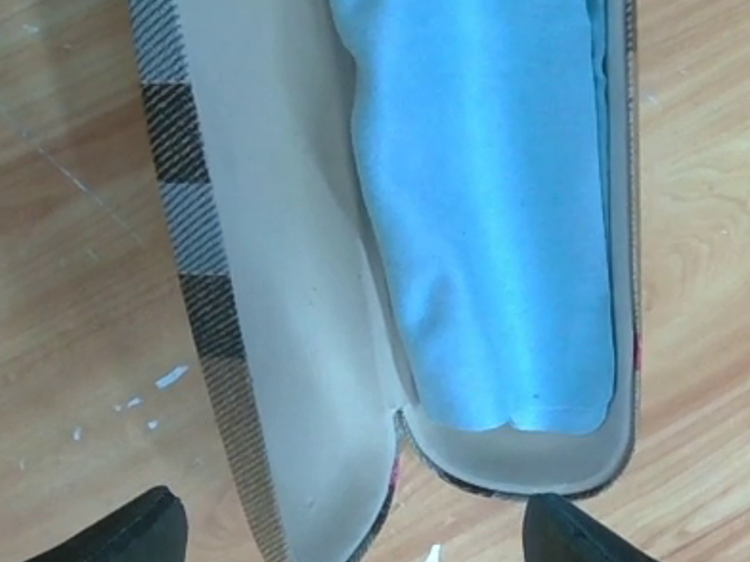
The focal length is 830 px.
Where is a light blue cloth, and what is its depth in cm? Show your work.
Pixel: (469, 10)
Edge pixels: (362, 185), (605, 179)
Span in pixels = sqrt((605 - 362)**2 + (185 - 179)**2) = 243 px
Physical span ~ 5.3 cm
Depth = focal length * physical span / span in pixels = 830 * 5.3 / 243 = 18.1 cm
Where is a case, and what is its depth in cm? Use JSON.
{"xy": [243, 58], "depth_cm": 14.5}
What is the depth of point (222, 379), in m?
0.158
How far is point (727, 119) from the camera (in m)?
0.231
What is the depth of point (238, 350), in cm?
15.4
